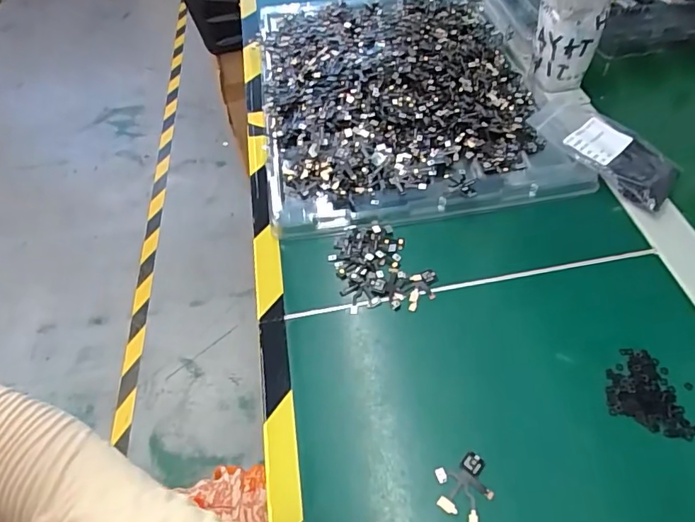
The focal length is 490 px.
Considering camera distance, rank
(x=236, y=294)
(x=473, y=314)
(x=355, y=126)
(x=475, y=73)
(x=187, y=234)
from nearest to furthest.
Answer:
(x=473, y=314), (x=355, y=126), (x=475, y=73), (x=236, y=294), (x=187, y=234)

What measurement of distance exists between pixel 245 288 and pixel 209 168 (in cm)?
56.3

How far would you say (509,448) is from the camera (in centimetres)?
29.0

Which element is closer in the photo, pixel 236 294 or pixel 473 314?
pixel 473 314

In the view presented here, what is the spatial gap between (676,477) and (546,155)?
269mm

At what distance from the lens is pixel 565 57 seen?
1.550ft

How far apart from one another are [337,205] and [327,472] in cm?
19.8

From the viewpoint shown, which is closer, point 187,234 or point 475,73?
point 475,73

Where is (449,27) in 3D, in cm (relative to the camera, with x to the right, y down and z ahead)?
(11.7, -26.6, 55.1)

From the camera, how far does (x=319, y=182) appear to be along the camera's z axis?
1.367 ft

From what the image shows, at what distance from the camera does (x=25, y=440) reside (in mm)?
299

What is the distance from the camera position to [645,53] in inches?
21.83

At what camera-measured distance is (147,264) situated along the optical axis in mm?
1366

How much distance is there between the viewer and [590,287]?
352 mm

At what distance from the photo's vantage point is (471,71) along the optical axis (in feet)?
1.59

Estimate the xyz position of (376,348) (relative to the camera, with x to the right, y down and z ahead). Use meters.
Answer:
(0.020, 0.059, 0.336)

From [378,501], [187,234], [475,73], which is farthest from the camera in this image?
[187,234]

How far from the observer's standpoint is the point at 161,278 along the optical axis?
1331 millimetres

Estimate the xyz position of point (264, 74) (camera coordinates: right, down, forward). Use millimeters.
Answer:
(-90, -202, 535)

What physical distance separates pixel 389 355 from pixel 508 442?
0.09 metres

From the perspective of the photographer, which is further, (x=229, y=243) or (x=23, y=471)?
(x=229, y=243)

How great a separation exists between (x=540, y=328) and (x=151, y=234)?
1.34 metres

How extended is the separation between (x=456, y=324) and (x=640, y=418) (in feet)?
0.40
